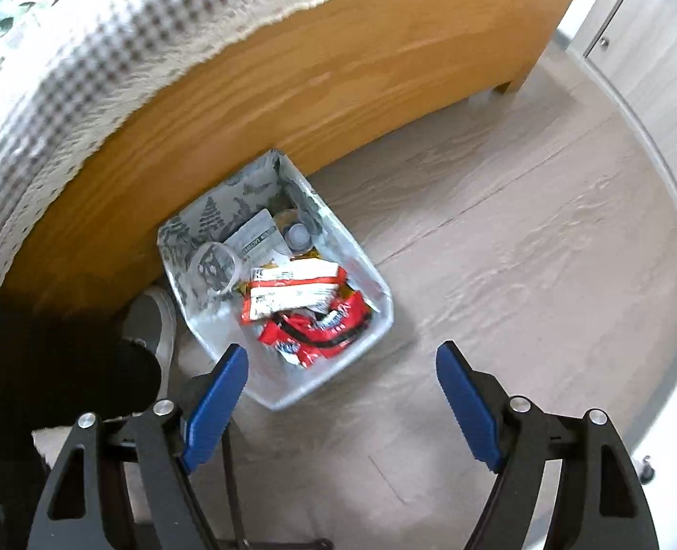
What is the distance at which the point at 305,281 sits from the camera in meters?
0.41

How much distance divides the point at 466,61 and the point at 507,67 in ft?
0.57

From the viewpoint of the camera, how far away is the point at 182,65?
16.1cm

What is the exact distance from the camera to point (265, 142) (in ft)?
1.07

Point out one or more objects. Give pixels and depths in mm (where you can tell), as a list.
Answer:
- paper packet (259, 240): 437 mm
- grey shoe (152, 319): 466 mm
- clear plastic cup (214, 268)

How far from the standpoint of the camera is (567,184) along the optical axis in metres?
0.49

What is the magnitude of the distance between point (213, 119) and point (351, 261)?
0.761 feet

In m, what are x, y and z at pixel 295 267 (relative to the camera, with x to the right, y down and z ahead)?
(-0.061, -0.011, 0.421)

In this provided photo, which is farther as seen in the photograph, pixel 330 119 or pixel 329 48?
pixel 330 119

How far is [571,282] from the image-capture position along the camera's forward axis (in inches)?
18.29

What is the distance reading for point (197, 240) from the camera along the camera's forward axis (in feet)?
1.34

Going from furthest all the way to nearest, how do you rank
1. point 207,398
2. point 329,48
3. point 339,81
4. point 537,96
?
1. point 537,96
2. point 339,81
3. point 329,48
4. point 207,398

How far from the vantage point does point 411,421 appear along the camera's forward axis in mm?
455

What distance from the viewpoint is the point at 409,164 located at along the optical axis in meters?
0.52

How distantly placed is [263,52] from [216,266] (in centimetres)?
30.4

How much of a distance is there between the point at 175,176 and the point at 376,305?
0.30 m

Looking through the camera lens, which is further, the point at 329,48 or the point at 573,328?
the point at 573,328

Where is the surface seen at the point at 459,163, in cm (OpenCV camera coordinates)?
(23.8, -21.7, 51.7)
